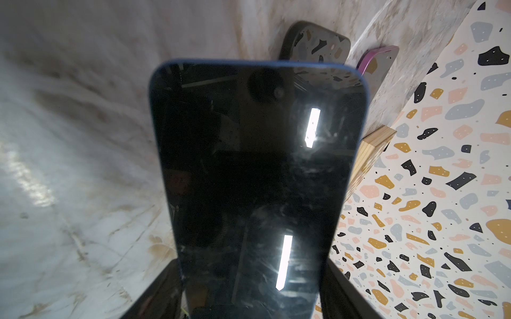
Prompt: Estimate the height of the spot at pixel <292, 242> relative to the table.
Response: ~7.9cm

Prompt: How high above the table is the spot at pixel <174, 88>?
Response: ~3.5cm

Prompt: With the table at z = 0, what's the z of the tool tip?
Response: ~7.0cm

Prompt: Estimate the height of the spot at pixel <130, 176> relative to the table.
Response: ~0.0cm

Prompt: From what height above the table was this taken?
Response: ~9.0cm

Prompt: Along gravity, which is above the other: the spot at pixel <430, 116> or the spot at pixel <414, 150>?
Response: The spot at pixel <414, 150>

